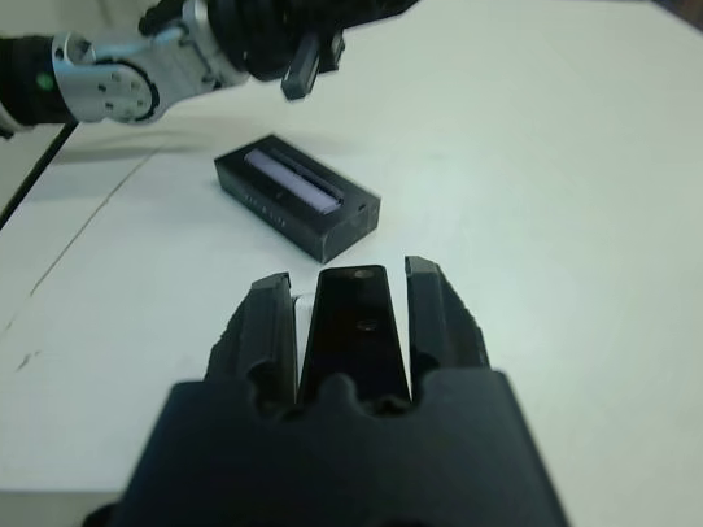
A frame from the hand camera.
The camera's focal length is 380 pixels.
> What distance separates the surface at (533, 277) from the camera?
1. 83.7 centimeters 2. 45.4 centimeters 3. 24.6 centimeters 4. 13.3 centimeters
3
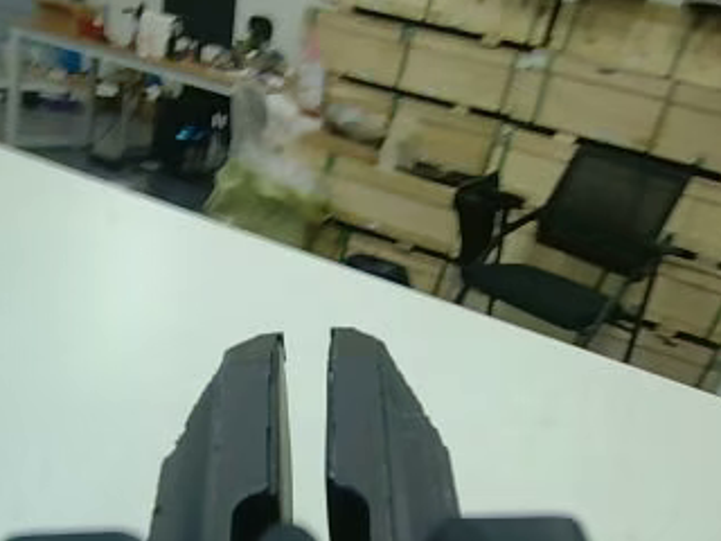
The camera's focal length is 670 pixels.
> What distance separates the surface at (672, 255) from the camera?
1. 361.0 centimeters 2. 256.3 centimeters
2
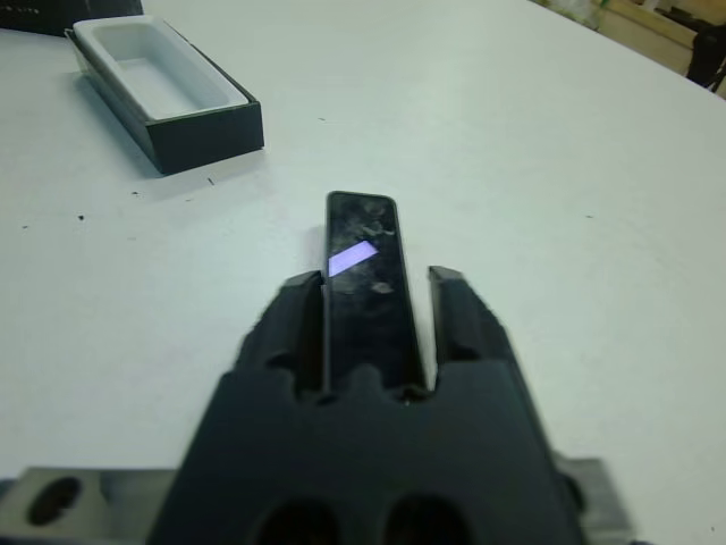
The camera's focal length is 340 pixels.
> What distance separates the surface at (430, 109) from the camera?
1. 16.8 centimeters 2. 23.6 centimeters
2
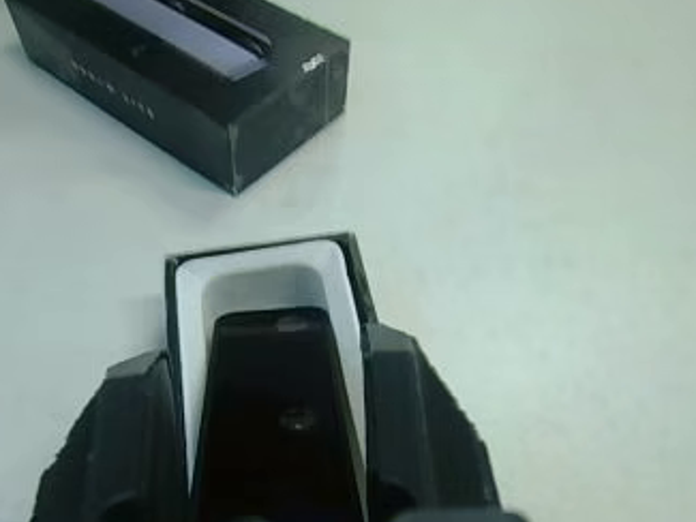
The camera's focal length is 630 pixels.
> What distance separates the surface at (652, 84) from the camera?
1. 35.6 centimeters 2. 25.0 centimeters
2
